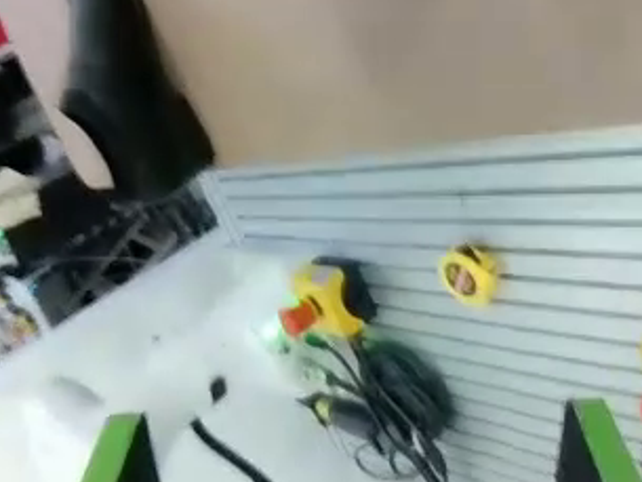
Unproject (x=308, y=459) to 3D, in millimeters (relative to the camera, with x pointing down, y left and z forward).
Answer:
(401, 25, 1366)

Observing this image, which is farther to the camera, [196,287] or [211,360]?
[196,287]

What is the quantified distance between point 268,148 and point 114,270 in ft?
11.104

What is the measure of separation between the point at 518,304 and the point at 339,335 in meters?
0.266

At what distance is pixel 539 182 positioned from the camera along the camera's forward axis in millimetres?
614

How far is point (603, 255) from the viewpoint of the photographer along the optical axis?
60.1 cm

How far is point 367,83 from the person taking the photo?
49.4cm

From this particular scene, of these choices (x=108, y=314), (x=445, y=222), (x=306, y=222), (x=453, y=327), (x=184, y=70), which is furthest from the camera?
(x=108, y=314)

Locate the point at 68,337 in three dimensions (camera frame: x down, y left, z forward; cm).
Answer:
(26.9, 69.4, 201.8)

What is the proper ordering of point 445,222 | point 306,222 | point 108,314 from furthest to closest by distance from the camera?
1. point 108,314
2. point 306,222
3. point 445,222

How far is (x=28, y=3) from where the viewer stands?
0.892 metres

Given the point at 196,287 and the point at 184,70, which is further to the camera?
the point at 196,287

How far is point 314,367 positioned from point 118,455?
889 millimetres

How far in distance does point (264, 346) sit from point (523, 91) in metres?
0.634

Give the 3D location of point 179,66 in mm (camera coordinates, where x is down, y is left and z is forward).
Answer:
(-158, 129, 675)

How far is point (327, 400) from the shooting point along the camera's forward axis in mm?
1139

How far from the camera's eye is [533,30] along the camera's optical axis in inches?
14.62

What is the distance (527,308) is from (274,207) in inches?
15.45

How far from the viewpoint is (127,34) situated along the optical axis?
65.1cm

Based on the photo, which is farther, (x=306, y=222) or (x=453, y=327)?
(x=306, y=222)

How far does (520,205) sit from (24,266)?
2.747m

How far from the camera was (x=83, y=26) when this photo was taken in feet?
2.141

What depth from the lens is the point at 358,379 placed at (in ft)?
3.244
